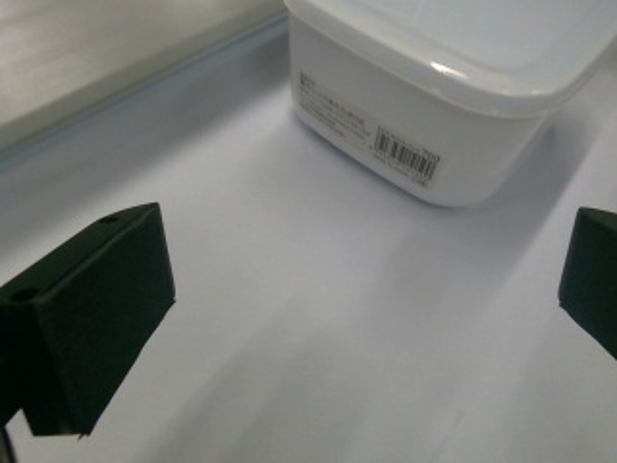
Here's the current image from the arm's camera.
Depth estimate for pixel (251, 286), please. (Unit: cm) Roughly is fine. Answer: Approx. 15 centimetres
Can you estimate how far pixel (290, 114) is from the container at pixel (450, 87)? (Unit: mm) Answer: Approx. 97 millimetres
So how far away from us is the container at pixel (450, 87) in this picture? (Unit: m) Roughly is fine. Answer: Approx. 0.12 metres
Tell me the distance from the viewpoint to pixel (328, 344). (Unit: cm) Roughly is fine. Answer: Approx. 14 centimetres
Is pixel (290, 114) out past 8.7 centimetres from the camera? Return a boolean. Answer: True
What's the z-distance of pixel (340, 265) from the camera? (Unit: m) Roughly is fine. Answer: Approx. 0.16 metres
